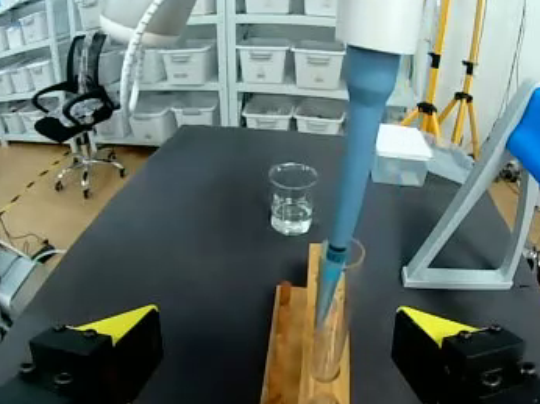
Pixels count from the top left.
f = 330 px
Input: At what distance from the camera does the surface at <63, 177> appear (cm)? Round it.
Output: Estimated at 205 cm.
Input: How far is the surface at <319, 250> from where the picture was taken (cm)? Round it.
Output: The depth is 31 cm.
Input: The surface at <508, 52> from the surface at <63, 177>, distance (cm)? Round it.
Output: I'd say 339 cm.
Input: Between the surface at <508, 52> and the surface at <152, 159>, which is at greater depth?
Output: Looks like the surface at <508, 52>.
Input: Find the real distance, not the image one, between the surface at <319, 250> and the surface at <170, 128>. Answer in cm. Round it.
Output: I get 204 cm.
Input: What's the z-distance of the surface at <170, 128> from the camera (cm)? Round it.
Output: About 215 cm from the camera.
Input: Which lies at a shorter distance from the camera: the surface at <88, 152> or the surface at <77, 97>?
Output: It's the surface at <77, 97>.
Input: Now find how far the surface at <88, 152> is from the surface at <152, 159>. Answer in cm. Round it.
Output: About 179 cm apart.
